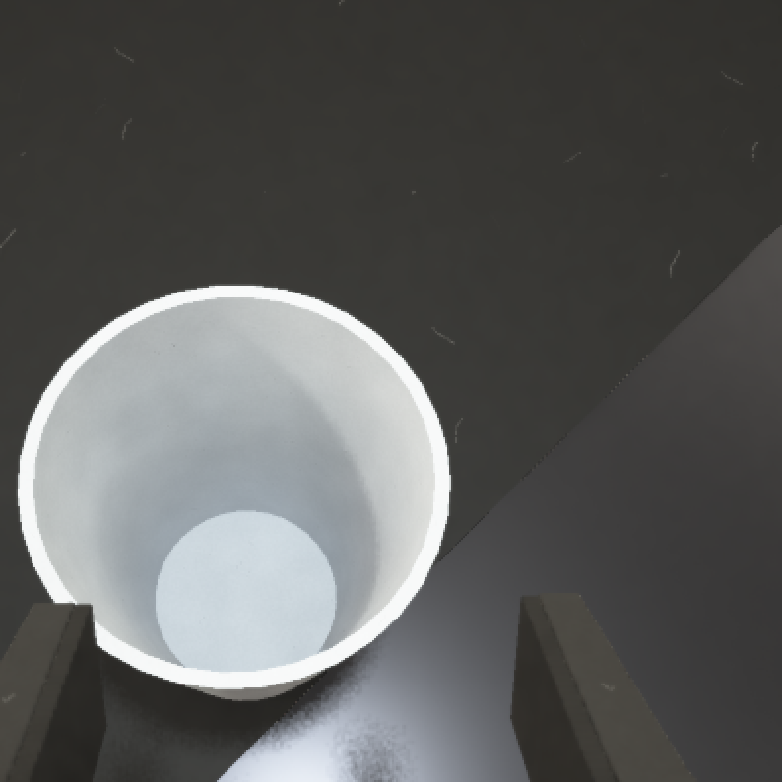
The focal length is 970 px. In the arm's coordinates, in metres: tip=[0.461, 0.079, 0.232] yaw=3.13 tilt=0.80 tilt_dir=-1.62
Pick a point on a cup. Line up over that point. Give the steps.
Cup: at (235, 487)
Where the gripper would land if lowered vertically: (283, 769)
Error right in the image ≈ -0.014 m
Error up in the image ≈ 0.080 m
Image right, in the arm's axes = (cos(yaw), sin(yaw)) = (cos(3.13), sin(3.13)) = (-1.000, 0.012)
Image up, in the arm's axes = (-sin(yaw), cos(yaw)) = (-0.012, -1.000)
Move = error right × image right + error up × image up = -0.014 × (-1.000, 0.012) + 0.080 × (-0.012, -1.000) = (0.013, -0.080) m
Target = tip + move = (0.461, 0.079) + (0.013, -0.080) = (0.474, -0.001) m
Distance to move = √(0.013² + (-0.080)²) = 0.081 m
Lined up before the move (within 0.02 m)? 0.081 ≥ 0.02, so no
